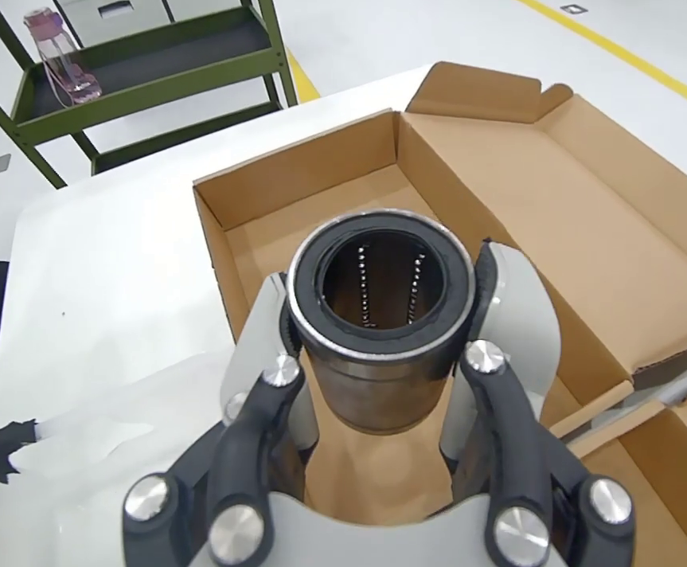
Quick one: depth of the point at 222,112?
(A) 0.76 metres
(B) 1.56 metres
-> (B) 1.56 metres
what depth is the point at 595,360 at
(A) 0.40 metres
(B) 0.22 metres
(C) 0.07 metres
(D) 0.12 metres
-> (B) 0.22 metres
How far back from the lens is the point at 608,97?
(A) 0.53 metres
(B) 2.11 metres
(C) 0.84 metres
(D) 1.33 metres
-> (D) 1.33 metres
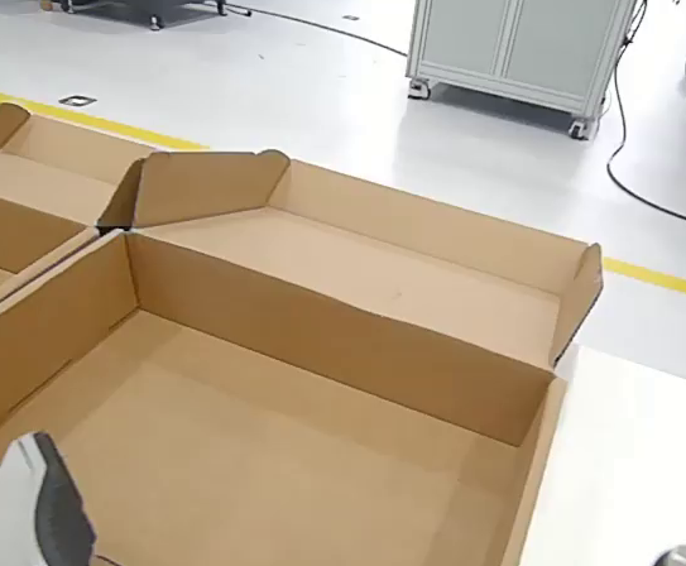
Quick one: depth of the point at 584,311?
(A) 0.17 metres
(B) 0.77 metres
(C) 0.36 metres
(D) 1.64 metres
-> (C) 0.36 metres
what depth is the point at 504,369 at
(A) 0.60 metres
(B) 0.99 metres
(C) 0.37 metres
-> (C) 0.37 metres
How far back from the lens is the point at 580,295?
(A) 0.66 metres
(B) 0.28 metres
(C) 0.43 metres
-> (C) 0.43 metres
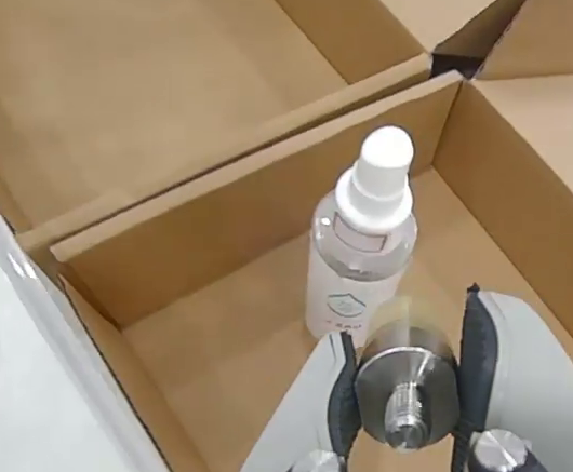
Quick one: depth of the point at 340,75?
(A) 0.74 metres
(B) 0.36 metres
-> (B) 0.36 metres
what depth is the point at 181,223 at
(A) 0.12 metres
(B) 0.24 metres
(C) 0.06 metres
-> (B) 0.24 metres
How far back from the lens is the point at 225,441?
(A) 0.24 metres
(B) 0.51 metres
-> (A) 0.24 metres
